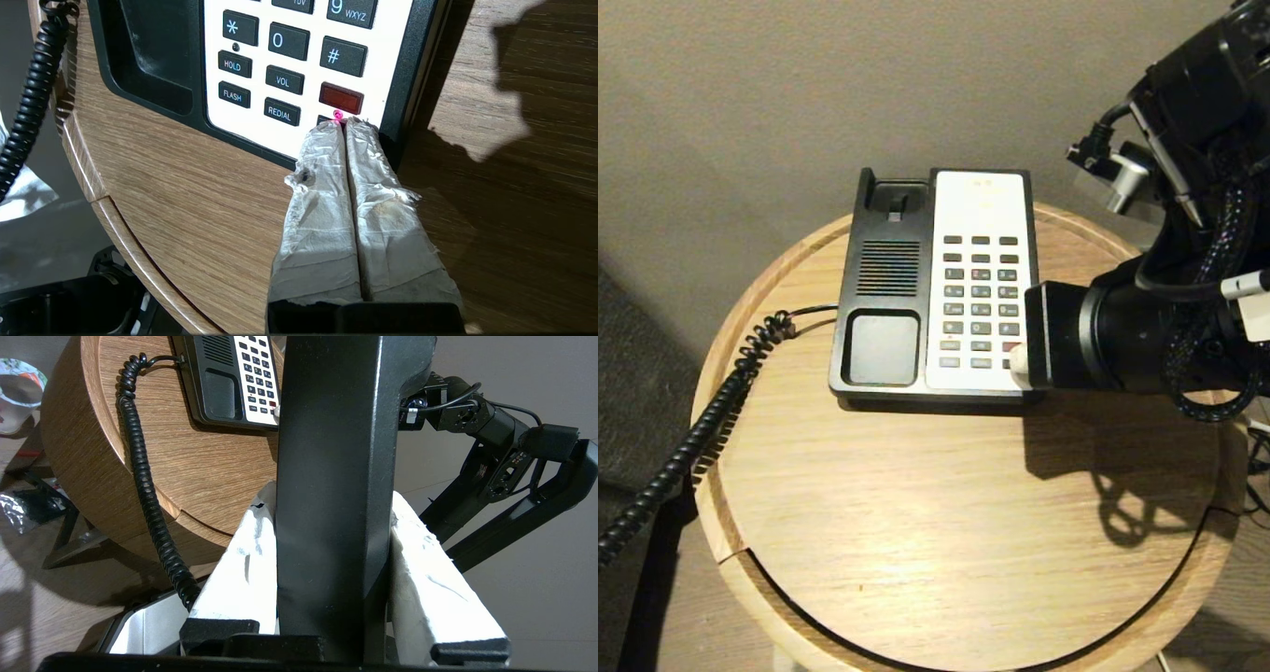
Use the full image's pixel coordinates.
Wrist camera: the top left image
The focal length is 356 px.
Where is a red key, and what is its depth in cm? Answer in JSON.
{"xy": [342, 98], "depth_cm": 11.4}
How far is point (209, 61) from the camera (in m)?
0.135
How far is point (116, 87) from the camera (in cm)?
17.0
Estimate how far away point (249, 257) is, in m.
0.209
